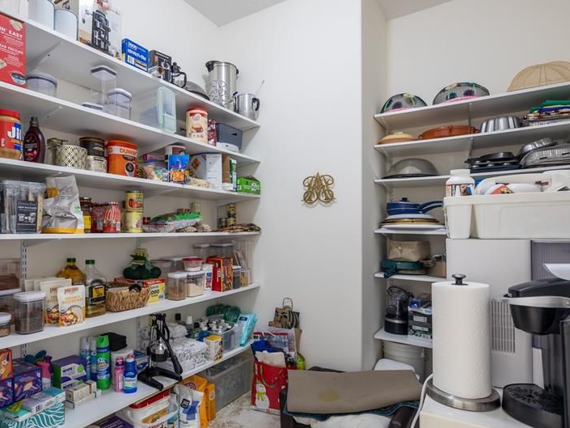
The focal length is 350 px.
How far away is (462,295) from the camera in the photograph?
0.97 m

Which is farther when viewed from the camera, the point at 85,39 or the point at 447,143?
the point at 447,143

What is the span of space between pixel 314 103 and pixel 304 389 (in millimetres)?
1958

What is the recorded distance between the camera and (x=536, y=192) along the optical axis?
123cm

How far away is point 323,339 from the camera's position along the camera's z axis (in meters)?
2.55

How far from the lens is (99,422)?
5.44ft

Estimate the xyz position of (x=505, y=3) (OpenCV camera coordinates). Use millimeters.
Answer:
(1553, -1504, 2790)

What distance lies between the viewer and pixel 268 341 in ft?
8.30

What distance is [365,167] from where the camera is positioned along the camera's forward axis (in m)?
2.57

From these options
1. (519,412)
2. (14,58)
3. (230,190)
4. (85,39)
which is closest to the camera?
(519,412)

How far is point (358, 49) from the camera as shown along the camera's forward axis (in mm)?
2539

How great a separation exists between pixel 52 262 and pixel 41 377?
556mm

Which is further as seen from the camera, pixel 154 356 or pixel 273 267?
pixel 273 267

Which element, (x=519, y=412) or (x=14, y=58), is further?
(x=14, y=58)

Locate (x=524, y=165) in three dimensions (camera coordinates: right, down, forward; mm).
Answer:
(1377, -278, 2260)

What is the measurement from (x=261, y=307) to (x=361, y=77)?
1.86 metres

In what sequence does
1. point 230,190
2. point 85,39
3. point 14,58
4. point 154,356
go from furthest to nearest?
point 230,190 → point 154,356 → point 85,39 → point 14,58

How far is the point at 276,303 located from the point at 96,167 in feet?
5.52

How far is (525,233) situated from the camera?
1.17 m

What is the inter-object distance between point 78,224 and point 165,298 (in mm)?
843

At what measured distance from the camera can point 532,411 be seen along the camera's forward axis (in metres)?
0.89

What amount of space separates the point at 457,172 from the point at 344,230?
0.88 meters

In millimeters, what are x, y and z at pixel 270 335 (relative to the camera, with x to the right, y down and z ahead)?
(-123, 893, 2540)
